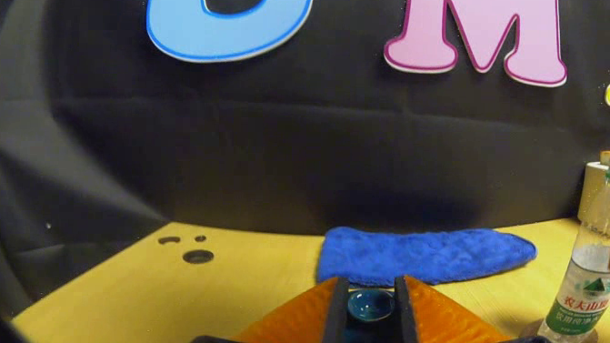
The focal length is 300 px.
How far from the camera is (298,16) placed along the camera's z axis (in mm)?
356

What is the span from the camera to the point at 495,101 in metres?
0.38

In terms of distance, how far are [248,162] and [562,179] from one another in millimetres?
625

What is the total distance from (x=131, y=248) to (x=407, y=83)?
1.905 feet

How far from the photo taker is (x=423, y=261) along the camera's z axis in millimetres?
389

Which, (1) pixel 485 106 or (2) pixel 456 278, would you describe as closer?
(2) pixel 456 278

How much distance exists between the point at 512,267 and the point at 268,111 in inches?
18.44

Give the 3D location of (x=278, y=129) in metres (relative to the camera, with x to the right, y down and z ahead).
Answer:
(-0.041, -0.071, 0.433)

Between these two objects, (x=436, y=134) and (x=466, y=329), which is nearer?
(x=466, y=329)

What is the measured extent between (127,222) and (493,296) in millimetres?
688

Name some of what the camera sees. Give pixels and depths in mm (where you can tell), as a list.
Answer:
- wooden table (146, 303)
- bottle (592, 267): 127 mm
- dark teal teacup lid (370, 310): 123 mm
- folded blue cloth (424, 255): 406 mm

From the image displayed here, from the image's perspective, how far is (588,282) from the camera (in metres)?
0.13

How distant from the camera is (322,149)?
1.452 feet

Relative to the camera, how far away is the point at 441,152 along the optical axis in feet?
1.39

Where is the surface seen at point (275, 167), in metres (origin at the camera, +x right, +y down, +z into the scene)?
(-0.050, -0.006, 0.470)

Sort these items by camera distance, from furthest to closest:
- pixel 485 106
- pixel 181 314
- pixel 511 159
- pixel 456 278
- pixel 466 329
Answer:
pixel 511 159 → pixel 485 106 → pixel 456 278 → pixel 181 314 → pixel 466 329

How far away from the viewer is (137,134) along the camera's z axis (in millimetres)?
461

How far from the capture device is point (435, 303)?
0.11 metres
